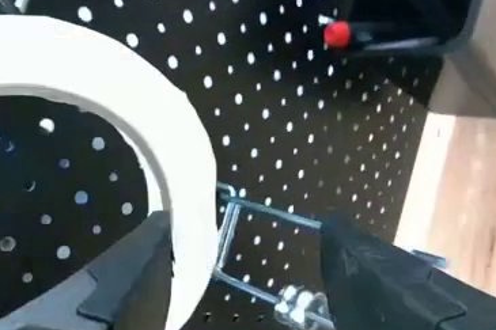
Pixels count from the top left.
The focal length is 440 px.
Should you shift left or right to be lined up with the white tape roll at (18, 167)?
left
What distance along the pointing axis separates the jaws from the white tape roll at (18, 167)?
6 centimetres
